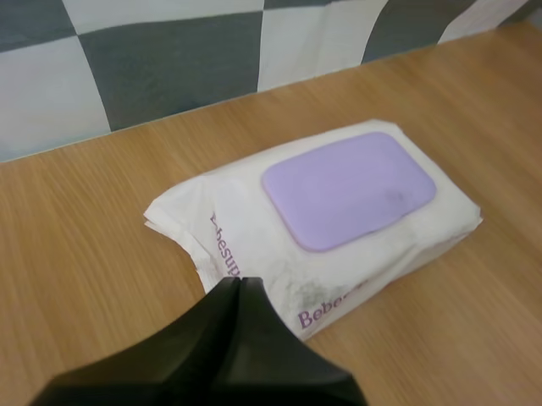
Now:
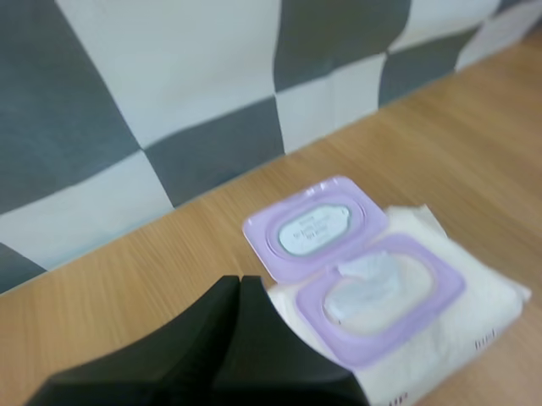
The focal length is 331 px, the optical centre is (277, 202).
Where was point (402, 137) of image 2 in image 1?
[384, 98]
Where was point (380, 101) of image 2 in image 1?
[364, 57]
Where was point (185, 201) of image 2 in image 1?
[128, 125]
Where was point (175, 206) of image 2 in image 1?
[113, 129]
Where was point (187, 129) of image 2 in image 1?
[147, 23]
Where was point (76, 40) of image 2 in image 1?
out of view
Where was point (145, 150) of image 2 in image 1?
[80, 35]
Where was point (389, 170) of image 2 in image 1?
hidden
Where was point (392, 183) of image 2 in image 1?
hidden
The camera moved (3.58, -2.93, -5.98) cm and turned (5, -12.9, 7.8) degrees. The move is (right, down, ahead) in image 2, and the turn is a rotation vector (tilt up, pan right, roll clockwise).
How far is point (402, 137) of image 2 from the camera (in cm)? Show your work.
Match in image 1: (384, 98)
Lens distortion: small
Corrected for the turn = (384, 98) rotated by (-5, 12.9, -7.8) degrees = (455, 101)
Shift in x = 455 - 402 = 53 px
Pixels from centre = 455 - 277 = 178 px
Depth = (focal length · move right - pixels from centre · move ahead) / shift = (331 · 3.58 - 178 · (-5.98)) / 53 = (1184.98 - (-1064.44)) / 53 = 2249.42 / 53 = 42.4 cm
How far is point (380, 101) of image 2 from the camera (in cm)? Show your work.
Match in image 1: (364, 57)
Lens distortion: small
Corrected for the turn = (364, 57) rotated by (-5, 12.9, -7.8) degrees = (425, 64)
Shift in x = 425 - 380 = 45 px
Pixels from centre = 425 - 277 = 148 px
Depth = (focal length · move right - pixels from centre · move ahead) / shift = (331 · 3.58 - 148 · (-5.98)) / 45 = (1184.98 - (-885.04)) / 45 = 2070.02 / 45 = 46.0 cm
